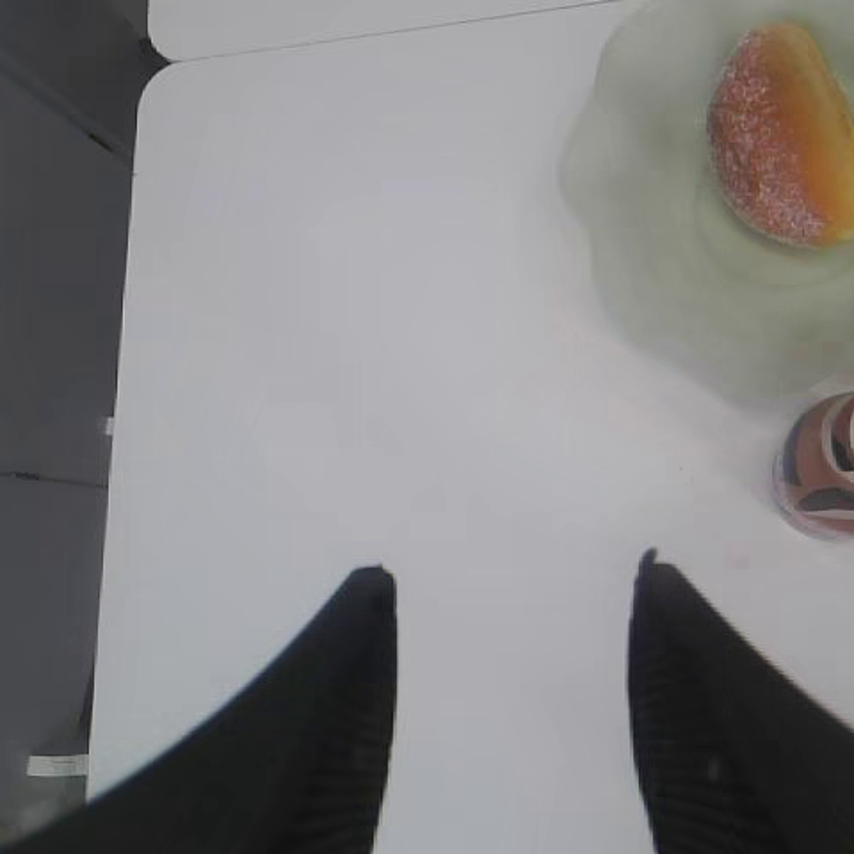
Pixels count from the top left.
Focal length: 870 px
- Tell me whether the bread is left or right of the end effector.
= right
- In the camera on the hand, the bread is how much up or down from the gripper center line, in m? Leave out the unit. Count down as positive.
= -0.040
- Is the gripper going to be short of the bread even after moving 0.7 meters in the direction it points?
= no
